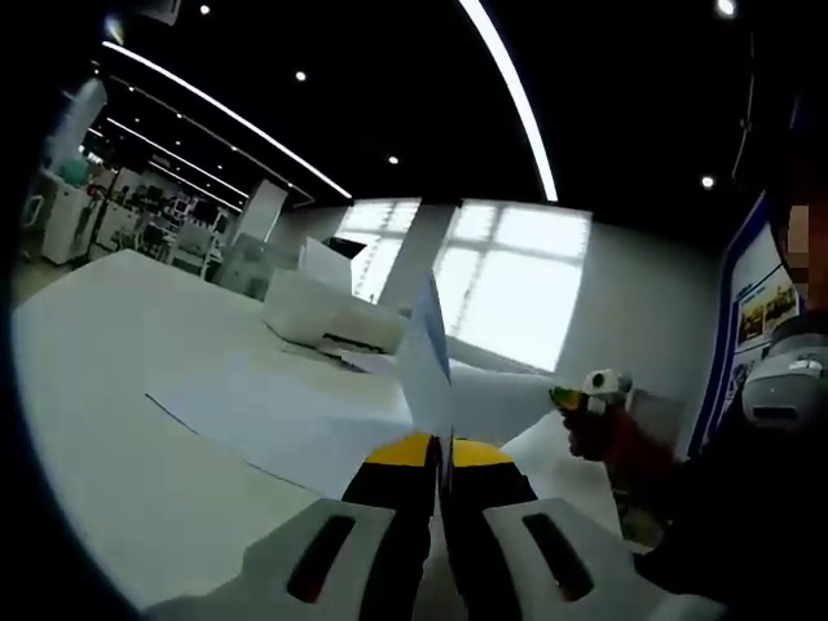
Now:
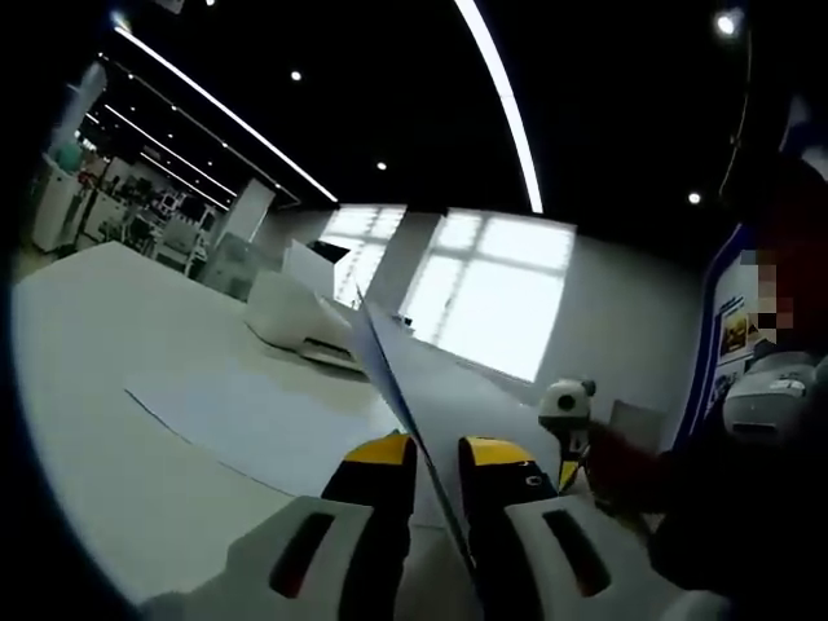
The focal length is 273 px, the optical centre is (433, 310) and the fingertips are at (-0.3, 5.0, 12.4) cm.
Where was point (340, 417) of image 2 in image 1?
[361, 411]
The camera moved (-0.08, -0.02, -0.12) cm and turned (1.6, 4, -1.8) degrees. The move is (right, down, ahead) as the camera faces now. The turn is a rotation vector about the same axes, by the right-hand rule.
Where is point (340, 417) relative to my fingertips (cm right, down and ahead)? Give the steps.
Match in image 1: (361, 411)
Lens distortion: small
Corrected for the turn = (361, 411) rotated by (-1.6, -4, 1.8) degrees = (336, 419)
Parallax in x = 336 − 340 = -4 px, too small to triangulate
Depth by eye ≈ 33.3 cm
Right of the camera ≈ -12.4 cm
Down from the camera ≈ 14.4 cm
From the fingertips = (right, down, depth) − fingertips = (-12.4, 14.4, 33.3) − (-0.3, 5.0, 12.4) = (-12.1, 9.4, 20.9) cm
Between the fingers? no
